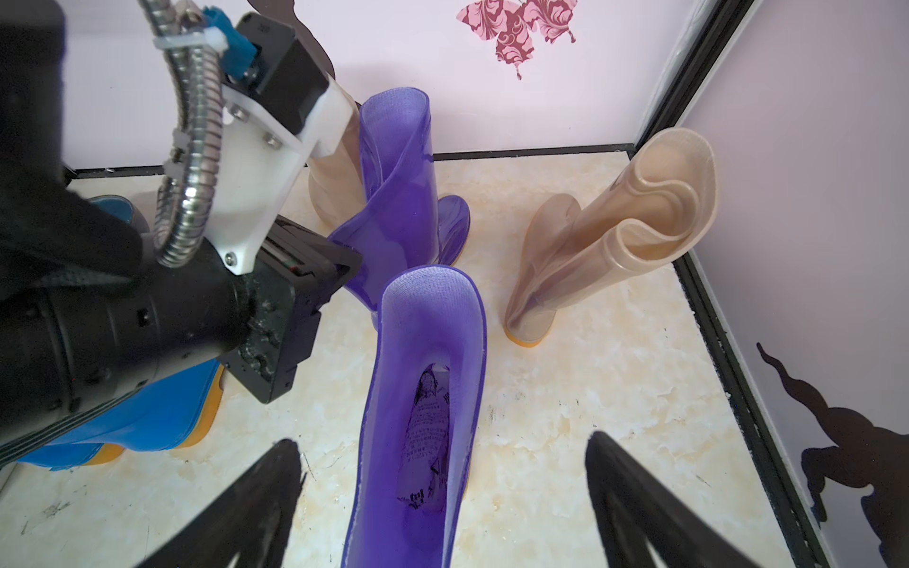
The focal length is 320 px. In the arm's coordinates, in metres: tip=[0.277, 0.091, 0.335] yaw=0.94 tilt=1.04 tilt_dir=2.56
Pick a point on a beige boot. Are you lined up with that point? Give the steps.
Beige boot: at (592, 247)
Going straight down, the gripper lands at: (464, 483)
Error right in the picture ~ 0.098 m
Error up in the picture ~ 0.129 m
Picture right, in the arm's axes = (cos(yaw), sin(yaw)) = (cos(0.94), sin(0.94)) = (0.590, 0.808)
Picture up, in the arm's axes = (-sin(yaw), cos(yaw)) = (-0.808, 0.590)
Move = error right * picture right + error up * picture up = 0.098 * (0.590, 0.808) + 0.129 * (-0.808, 0.590) = (-0.046, 0.155) m
Goal = tip + move = (0.277, 0.091) + (-0.046, 0.155) = (0.231, 0.246) m
Length of the move = sqrt((-0.046)**2 + 0.155**2) = 0.162 m
Lined up (within 0.02 m)? 0.162 >= 0.02, so no
